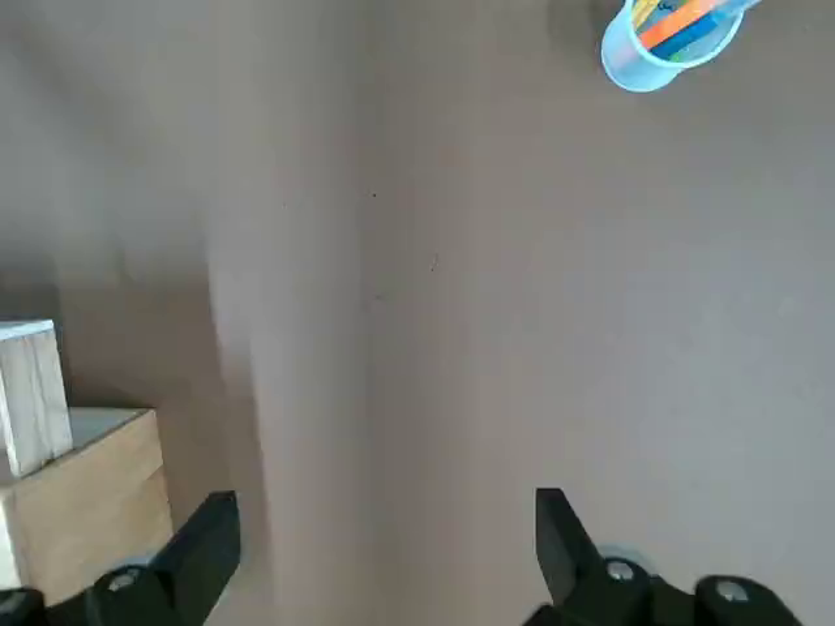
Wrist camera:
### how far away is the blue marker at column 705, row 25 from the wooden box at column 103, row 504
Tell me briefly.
Estimated: 731 mm.

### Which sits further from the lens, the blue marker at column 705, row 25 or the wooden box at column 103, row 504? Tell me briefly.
Probably the wooden box.

